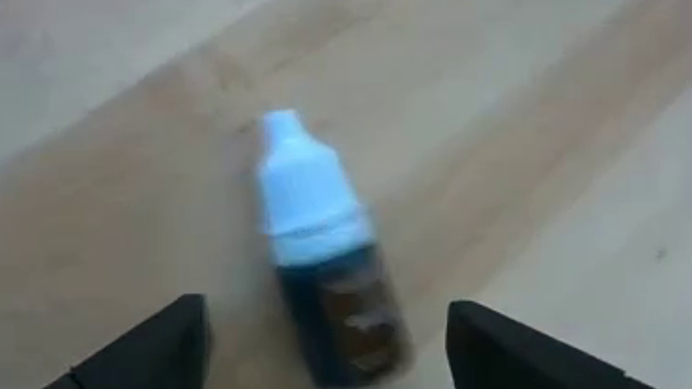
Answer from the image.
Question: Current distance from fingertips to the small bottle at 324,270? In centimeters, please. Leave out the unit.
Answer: 1.5

